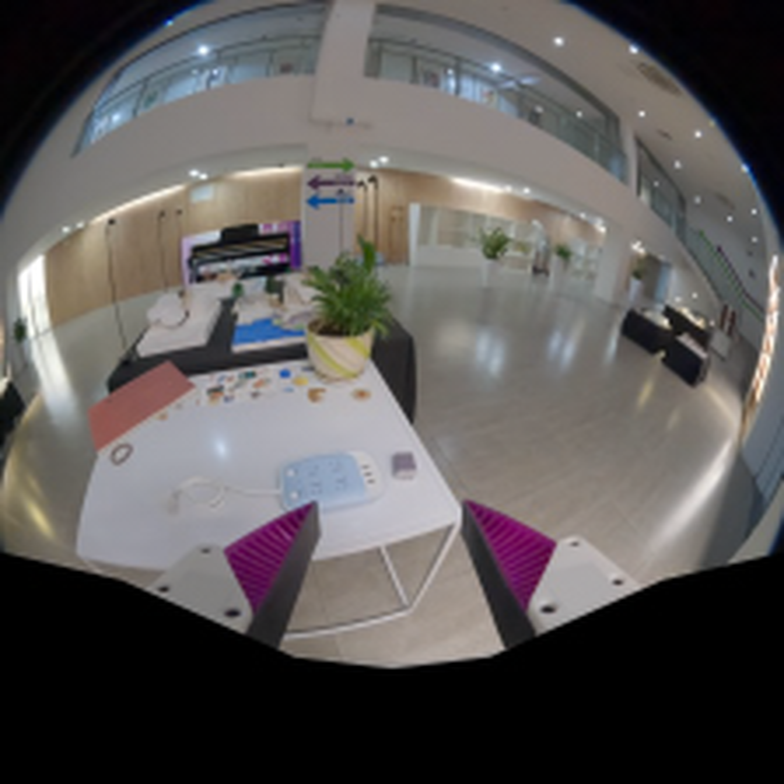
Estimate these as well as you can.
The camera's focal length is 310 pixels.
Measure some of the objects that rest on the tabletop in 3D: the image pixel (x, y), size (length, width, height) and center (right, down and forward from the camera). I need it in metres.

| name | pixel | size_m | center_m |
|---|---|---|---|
| blue power strip | [334, 481] | [0.179, 0.110, 0.038] | [-0.113, 0.168, 0.524] |

